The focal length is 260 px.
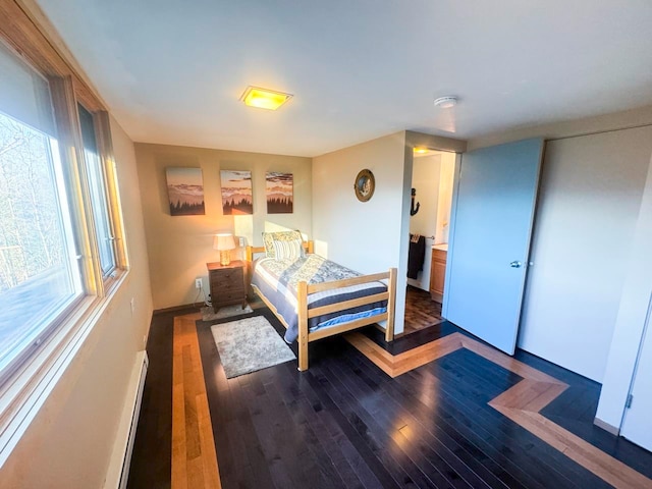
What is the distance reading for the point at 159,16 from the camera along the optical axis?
3.37ft

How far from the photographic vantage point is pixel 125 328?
1.96 metres

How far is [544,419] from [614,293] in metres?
1.19

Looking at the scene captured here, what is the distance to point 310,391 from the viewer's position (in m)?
2.18

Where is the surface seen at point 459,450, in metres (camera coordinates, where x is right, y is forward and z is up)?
(0.85, 1.68, -1.32)

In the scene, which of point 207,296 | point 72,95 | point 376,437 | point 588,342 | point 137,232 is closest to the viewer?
point 72,95

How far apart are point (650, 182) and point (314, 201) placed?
144 inches

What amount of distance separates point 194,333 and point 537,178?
3902mm

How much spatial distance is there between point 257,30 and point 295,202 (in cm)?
334

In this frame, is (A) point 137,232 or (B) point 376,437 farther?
(A) point 137,232

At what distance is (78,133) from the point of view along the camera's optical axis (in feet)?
4.73

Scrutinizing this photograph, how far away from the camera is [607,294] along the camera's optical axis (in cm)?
221

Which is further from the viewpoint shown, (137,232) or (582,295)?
(137,232)

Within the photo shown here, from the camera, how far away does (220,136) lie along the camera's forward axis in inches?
116

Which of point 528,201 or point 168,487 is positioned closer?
point 168,487

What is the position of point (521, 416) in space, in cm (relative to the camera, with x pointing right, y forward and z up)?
(145, 196, -128)

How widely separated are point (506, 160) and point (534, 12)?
1.97m

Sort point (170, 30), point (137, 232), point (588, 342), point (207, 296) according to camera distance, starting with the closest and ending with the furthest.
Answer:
point (170, 30) < point (588, 342) < point (137, 232) < point (207, 296)

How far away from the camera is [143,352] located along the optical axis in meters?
2.34

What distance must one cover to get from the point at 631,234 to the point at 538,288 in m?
0.81

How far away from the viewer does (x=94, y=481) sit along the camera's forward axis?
1.17 m

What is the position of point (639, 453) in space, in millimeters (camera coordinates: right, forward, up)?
(2003, 1686, -1339)

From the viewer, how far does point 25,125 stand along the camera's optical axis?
3.47ft
